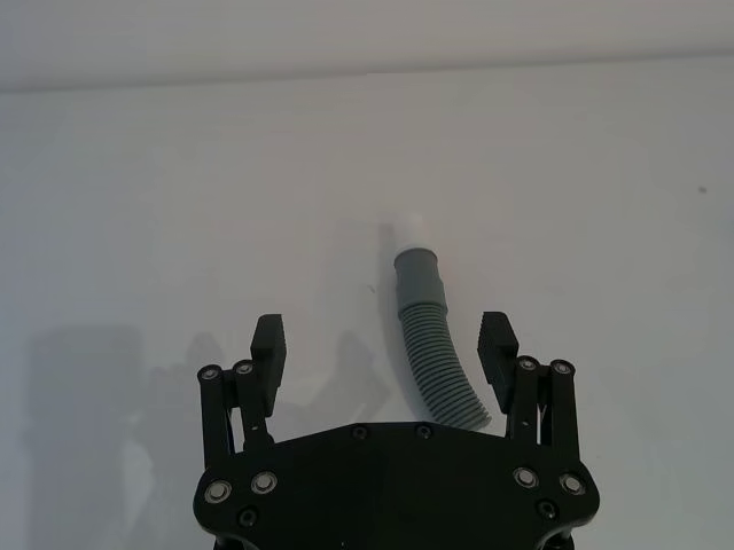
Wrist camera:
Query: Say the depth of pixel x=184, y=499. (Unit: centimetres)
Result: 18.3 cm or so.
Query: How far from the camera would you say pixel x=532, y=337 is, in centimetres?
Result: Around 22.9 cm.
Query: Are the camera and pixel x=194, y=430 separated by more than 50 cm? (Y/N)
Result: N
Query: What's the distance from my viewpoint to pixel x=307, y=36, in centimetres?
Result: About 29.5 cm.
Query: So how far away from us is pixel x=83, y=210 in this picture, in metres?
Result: I'd say 0.254 m.
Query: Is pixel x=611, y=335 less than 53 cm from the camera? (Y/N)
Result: Y
